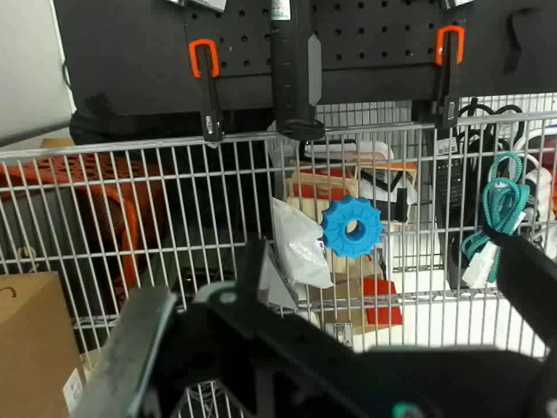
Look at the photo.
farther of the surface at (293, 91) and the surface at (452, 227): surface at (452, 227)
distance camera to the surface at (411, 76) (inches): 18.9
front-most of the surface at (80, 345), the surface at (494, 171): surface at (494, 171)
